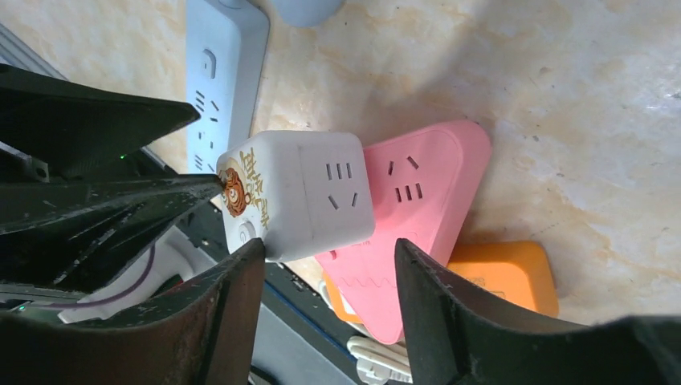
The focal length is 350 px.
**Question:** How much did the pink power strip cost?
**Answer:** Can't tell from the photo

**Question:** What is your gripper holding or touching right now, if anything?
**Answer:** A white socket block, it appears

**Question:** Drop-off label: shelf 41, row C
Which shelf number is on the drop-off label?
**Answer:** Shelf 41

**Question:** Does the point @ (298, 193) lie beyond 7 centimetres of the camera? Reply YES or NO.
**Answer:** YES

**Question:** Determine the distance from point (299, 253) to point (233, 329). Use cm. A rough figure will do. Spell it out.
**Answer:** five centimetres

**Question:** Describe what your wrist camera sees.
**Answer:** Dark gripper parts frame several power strips and socket blocks in white, pink, light blue and orange, lying on a marbled beige surface with some cables nearby.

